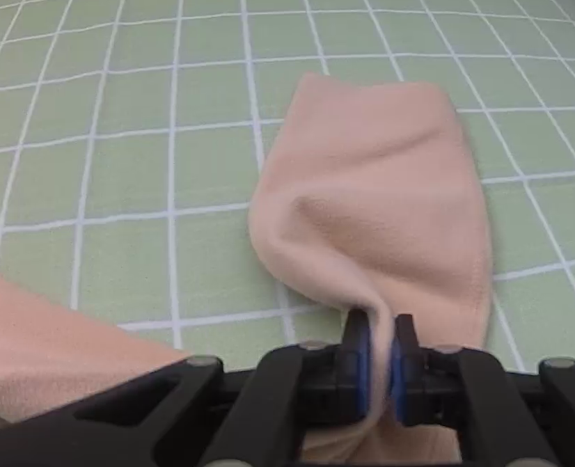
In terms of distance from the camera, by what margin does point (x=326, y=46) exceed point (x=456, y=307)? Around 10.6 centimetres
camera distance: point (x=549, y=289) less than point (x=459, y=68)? Yes
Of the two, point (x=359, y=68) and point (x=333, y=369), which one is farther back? Point (x=359, y=68)
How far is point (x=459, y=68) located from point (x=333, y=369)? Around 21.5 centimetres
